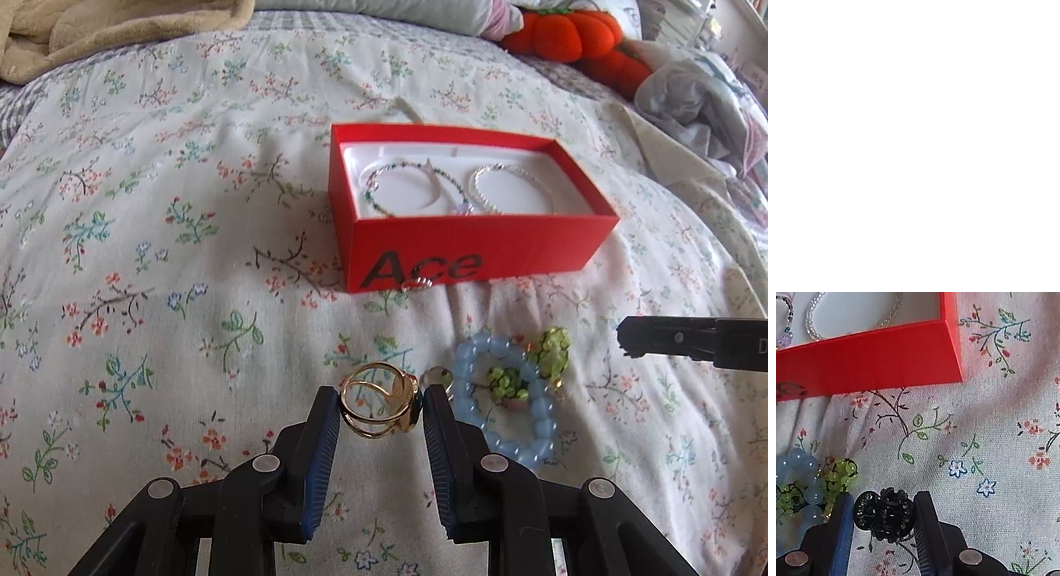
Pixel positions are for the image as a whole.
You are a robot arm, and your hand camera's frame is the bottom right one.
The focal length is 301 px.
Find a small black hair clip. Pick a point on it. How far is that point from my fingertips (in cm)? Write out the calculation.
Where the fingertips would meet: at (887, 507), depth ≈ 12.9 cm
Small black hair clip: at (881, 516), depth ≈ 11.1 cm
Ahead = object depth − fingertip depth = 11.1 − 12.9 = -1.8 cm
Right of the fingertips ≈ -0.2 cm
Down from the fingertips ≈ -0.2 cm
Straight-line distance = √(ahead² + right² + down²) = √((-1.8)² + (-0.2)² + (-0.2)²) = 1.8 cm
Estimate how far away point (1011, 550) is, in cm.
12.9
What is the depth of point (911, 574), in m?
0.138
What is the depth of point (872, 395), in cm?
18.4
